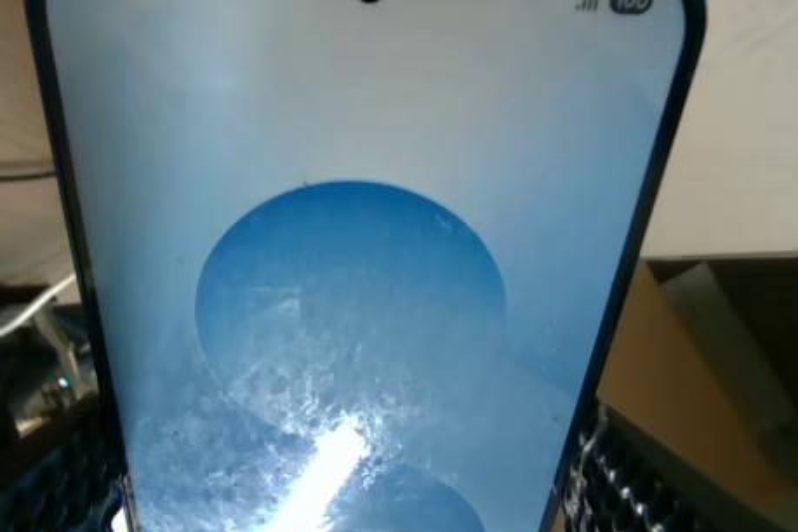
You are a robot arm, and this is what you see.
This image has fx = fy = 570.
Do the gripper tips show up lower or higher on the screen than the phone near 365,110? Lower.
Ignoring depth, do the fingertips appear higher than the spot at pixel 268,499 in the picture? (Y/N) Y.
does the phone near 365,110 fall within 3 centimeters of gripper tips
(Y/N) N.
